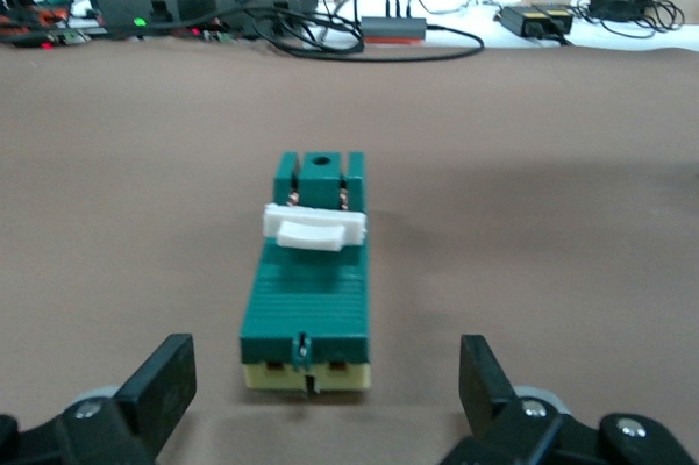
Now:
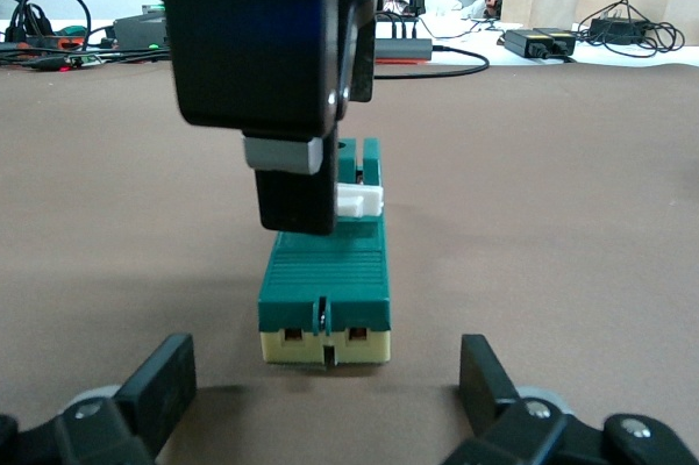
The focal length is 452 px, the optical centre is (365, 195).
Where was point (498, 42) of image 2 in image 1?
[495, 18]
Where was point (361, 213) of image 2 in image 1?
[341, 245]
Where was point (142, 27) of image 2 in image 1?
[127, 1]
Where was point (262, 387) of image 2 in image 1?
[246, 414]
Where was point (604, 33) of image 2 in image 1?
[603, 10]
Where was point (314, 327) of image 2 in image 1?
[294, 361]
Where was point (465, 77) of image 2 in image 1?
[458, 61]
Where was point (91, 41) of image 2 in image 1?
[74, 12]
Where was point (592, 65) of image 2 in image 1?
[588, 49]
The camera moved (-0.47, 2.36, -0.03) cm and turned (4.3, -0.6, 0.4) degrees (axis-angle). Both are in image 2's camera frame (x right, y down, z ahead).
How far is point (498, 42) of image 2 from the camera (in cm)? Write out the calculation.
Same point in image 1: (495, 18)
Lens distortion: small
With the camera's turn undone = (495, 18) rotated by (-4.3, 0.6, -0.4) degrees = (496, 55)
Parallax in y = 55 - 42 = 13 px
Pixels from centre = 55 - 195 = -140 px
Depth = (focal length * move down - pixels from centre * move ahead) / parallax = (452 * 2.36 - (-140) * (-0.03)) / 13 = (1066.72 - 4.2) / 13 = 1062.52 / 13 = 81.7 cm
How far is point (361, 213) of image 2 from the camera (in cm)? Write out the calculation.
Same point in image 1: (341, 245)
Lens distortion: small
With the camera's turn undone = (341, 245) rotated by (-4.3, 0.6, -0.4) degrees = (346, 280)
Parallax in y = 280 - 213 = 67 px
Pixels from centre = 280 - 195 = 85 px
Depth = (focal length * move down - pixels from centre * move ahead) / parallax = (452 * 2.36 - 85 * (-0.03)) / 67 = (1066.72 - (-2.55)) / 67 = 1069.27 / 67 = 16.0 cm
